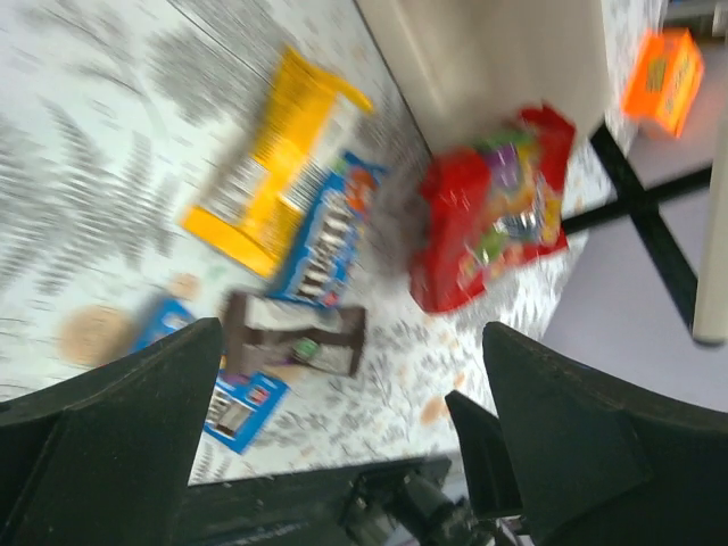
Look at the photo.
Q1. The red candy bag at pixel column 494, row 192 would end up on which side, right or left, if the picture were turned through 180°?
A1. Left.

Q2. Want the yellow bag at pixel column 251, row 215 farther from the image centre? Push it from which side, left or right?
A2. Right.

